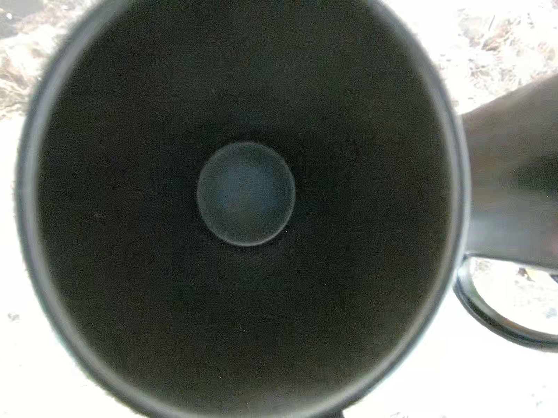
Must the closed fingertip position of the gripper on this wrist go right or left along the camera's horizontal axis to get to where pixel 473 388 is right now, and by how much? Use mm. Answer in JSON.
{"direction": "right", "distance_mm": 159}

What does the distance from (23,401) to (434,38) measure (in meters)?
0.366

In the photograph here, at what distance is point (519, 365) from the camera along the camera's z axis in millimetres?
201

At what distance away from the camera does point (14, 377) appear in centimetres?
13.3

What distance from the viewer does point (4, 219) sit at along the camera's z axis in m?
0.127

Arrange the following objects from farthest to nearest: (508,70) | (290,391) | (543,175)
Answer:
(508,70) > (543,175) > (290,391)

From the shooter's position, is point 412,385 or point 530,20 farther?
point 530,20

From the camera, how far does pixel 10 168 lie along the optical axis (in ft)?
0.422

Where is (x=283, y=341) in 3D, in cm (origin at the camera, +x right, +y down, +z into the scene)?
(0.1, 3.4, 6.3)

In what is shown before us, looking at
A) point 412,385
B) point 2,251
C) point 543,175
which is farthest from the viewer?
point 412,385

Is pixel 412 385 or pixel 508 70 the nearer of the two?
pixel 412 385

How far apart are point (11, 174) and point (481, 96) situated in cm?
33.3

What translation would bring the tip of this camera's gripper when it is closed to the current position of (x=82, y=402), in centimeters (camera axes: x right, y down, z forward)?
(-11.7, 6.1, 4.6)

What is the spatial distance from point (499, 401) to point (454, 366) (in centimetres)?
5.2

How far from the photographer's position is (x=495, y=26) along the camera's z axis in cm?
20.2

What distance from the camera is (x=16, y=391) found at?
13.3cm

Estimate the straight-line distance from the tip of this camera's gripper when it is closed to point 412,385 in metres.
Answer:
0.157

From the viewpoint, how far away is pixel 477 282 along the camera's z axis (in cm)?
19.5

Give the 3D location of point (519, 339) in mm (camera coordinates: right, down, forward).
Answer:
(129, 65, 131)

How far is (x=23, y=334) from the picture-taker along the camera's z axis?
13.4 centimetres

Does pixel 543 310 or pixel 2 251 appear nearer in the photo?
pixel 2 251

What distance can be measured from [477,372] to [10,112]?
1.214 ft

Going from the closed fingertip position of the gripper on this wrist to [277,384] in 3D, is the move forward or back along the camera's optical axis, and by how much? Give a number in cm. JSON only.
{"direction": "back", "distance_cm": 4.2}

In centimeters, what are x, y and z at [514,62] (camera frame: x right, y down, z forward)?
(19.7, -11.5, 20.5)

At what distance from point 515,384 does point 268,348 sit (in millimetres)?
262

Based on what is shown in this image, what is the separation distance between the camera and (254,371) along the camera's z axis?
2.11 inches

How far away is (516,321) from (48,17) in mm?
396
